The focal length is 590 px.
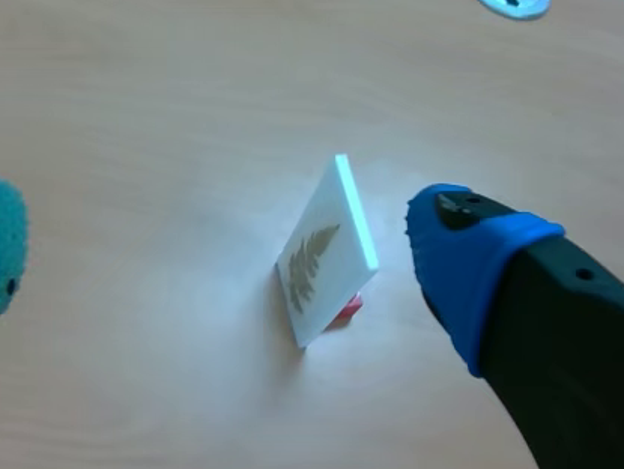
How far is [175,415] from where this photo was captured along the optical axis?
0.322 metres

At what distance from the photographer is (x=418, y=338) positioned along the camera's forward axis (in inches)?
14.74

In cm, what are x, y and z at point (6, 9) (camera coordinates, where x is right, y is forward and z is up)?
(-22.9, 41.4, 16.8)

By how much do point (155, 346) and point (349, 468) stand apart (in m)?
0.127

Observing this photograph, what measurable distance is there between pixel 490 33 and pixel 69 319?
1.371 feet

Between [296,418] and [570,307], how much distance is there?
273mm

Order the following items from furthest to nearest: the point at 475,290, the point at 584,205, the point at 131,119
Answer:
the point at 584,205 → the point at 131,119 → the point at 475,290

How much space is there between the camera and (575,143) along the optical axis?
0.481m

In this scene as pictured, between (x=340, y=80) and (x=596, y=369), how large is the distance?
40.2 centimetres

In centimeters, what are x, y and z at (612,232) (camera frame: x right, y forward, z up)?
(22.2, 44.9, 0.2)

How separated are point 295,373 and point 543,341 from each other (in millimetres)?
269

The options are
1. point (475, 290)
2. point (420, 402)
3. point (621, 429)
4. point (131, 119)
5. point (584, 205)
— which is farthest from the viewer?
point (584, 205)

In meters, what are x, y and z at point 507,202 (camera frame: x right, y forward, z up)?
(0.142, 0.439, 0.024)

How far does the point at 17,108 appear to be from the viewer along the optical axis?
38.0cm

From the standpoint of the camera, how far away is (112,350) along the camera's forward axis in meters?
0.328

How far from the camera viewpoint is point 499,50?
1.681 feet

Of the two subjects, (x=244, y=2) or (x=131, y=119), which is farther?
(x=244, y=2)

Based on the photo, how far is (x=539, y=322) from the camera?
9.0 cm

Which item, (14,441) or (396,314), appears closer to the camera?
(14,441)

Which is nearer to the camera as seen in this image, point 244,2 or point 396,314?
point 396,314

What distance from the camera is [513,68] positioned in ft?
1.660

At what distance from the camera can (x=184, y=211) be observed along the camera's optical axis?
37.7 centimetres

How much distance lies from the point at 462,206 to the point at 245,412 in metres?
0.255
